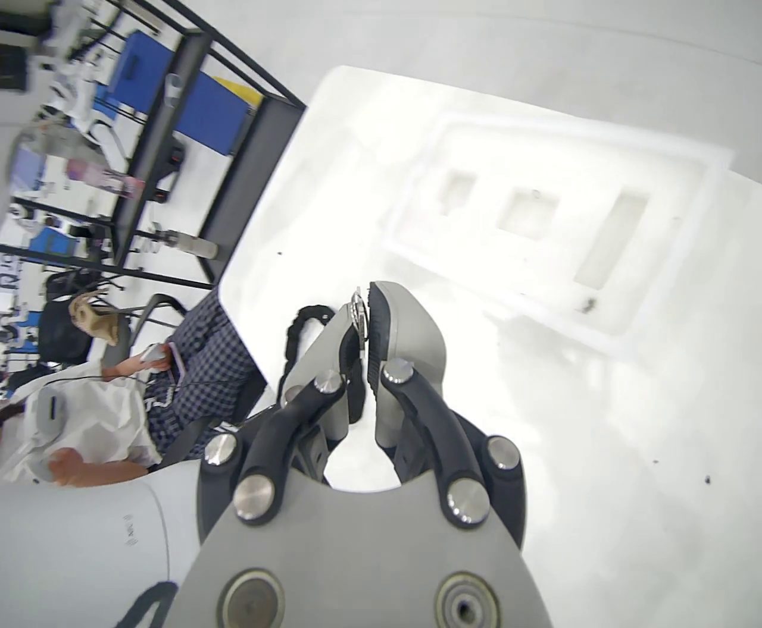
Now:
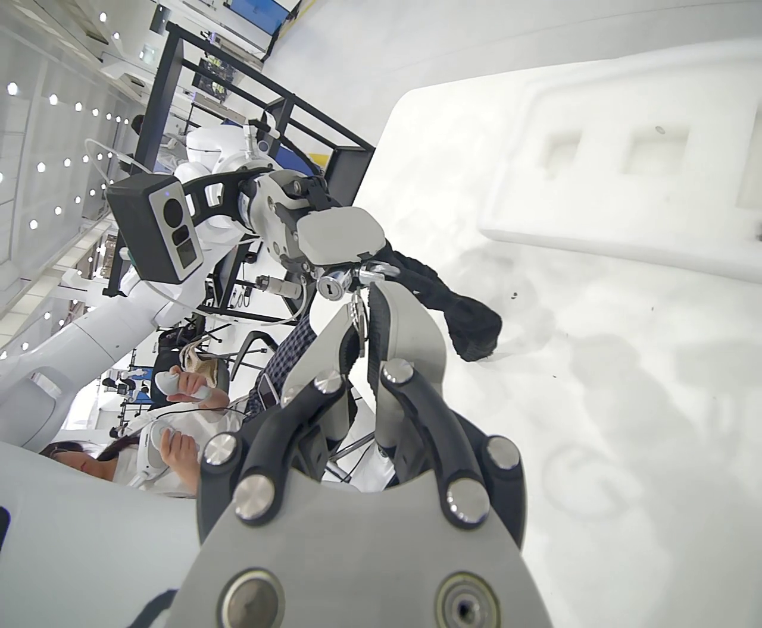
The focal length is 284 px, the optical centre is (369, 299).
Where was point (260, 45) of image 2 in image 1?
out of view
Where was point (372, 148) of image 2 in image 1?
[302, 106]
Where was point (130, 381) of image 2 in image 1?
[12, 328]
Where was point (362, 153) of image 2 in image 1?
[292, 108]
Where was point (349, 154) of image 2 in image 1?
[279, 105]
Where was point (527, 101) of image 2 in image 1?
[441, 127]
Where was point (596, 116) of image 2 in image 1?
[491, 165]
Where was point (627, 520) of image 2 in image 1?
hidden
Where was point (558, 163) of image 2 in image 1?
[454, 201]
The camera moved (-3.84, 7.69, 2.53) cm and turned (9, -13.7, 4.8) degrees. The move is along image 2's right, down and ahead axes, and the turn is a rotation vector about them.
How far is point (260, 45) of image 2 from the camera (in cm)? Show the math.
Match in image 1: out of view, so can't triangulate
Estimated depth ≈ 486.5 cm
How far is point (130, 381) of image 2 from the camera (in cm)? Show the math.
Match in image 1: (12, 328)
Lens distortion: too large to triangulate
Estimated depth ≈ 377.7 cm
